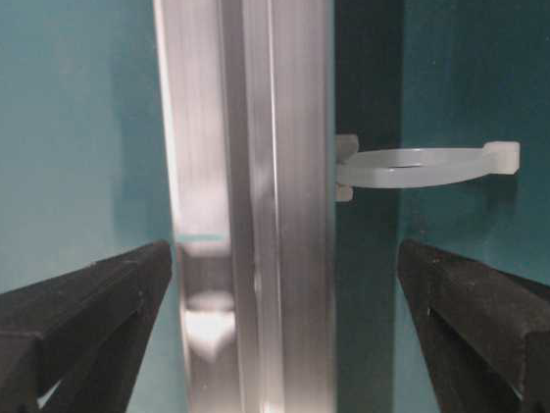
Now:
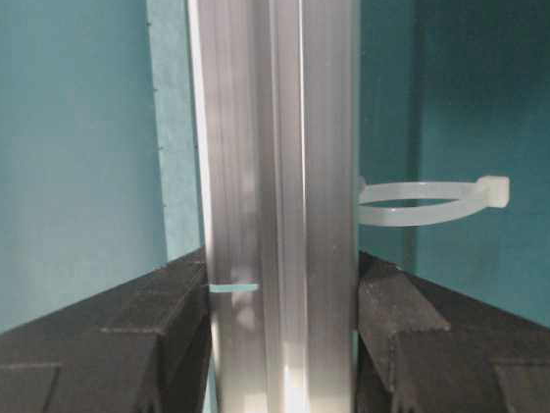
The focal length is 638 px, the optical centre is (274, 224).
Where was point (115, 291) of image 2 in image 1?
on the gripper
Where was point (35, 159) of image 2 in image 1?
[2, 118]
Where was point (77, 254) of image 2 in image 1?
[60, 243]
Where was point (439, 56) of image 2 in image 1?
out of view
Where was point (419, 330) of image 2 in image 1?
on the gripper
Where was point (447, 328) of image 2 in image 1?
on the gripper
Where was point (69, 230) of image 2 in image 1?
[48, 211]
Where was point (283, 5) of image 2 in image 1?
out of view
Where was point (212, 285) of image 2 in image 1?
moved
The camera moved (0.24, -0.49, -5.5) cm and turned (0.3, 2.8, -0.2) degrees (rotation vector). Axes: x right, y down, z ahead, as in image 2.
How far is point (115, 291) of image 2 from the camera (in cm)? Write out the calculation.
Same point in image 1: it moves with the camera, so can't triangulate
Estimated depth ~ 11.1 cm
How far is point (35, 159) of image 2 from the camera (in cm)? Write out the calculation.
Same point in image 1: (2, 118)
Lens distortion: small
With the camera's turn undone = (2, 118) rotated by (-0.3, -2.8, 0.2) degrees = (-35, 118)
Parallax in x = -35 - 35 = -70 px
Pixels from centre = -35 - 274 = -309 px
Depth = (focal length * move right - pixels from centre * move ahead) / parallax = (638 * 0.24 - (-309) * (-5.5)) / (-70) = (153.12 - 1699.5) / (-70) = -1546.38 / (-70) = 22.1 cm
